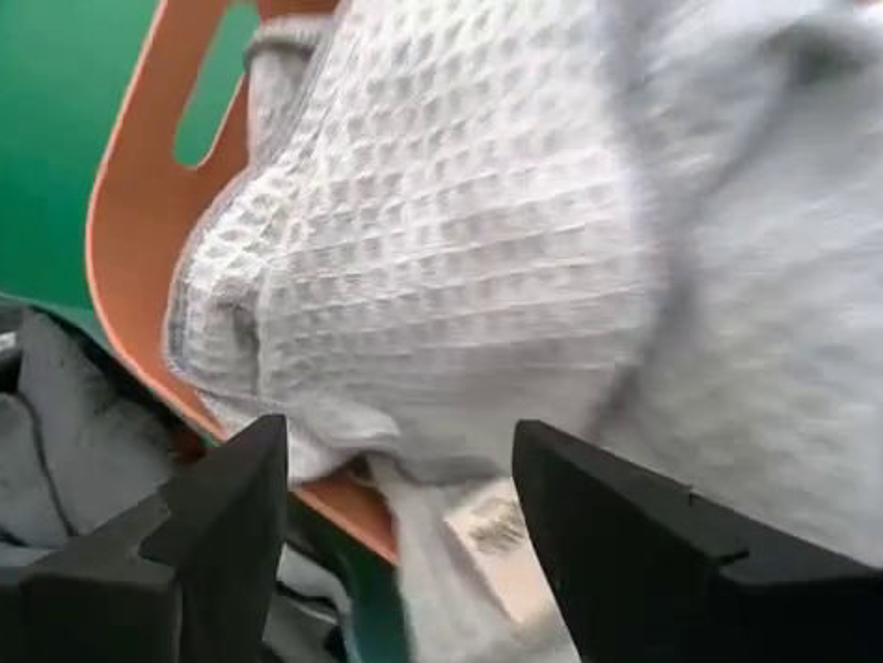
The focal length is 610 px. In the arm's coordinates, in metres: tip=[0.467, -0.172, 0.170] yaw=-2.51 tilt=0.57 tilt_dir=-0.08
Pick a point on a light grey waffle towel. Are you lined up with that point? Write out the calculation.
Light grey waffle towel: pixel (410, 315)
Going straight down, the gripper lands at: (460, 420)
Gap right in the picture ≈ -0.008 m
Gap up in the picture ≈ 0.023 m
Picture right, in the arm's axes = (cos(yaw), sin(yaw)) = (cos(-2.51), sin(-2.51)) = (-0.807, -0.590)
Picture up, in the arm's axes = (-sin(yaw), cos(yaw)) = (0.590, -0.807)
Move = gap right · picture right + gap up · picture up = -0.008 · (-0.807, -0.590) + 0.023 · (0.590, -0.807) = (0.020, -0.014) m
Target = tip + move = (0.467, -0.172) + (0.020, -0.014) = (0.487, -0.186) m
Length of the move = √(0.020² + (-0.014)²) = 0.024 m
Lined up (within 0.02 m)? 0.024 ≥ 0.02, so no
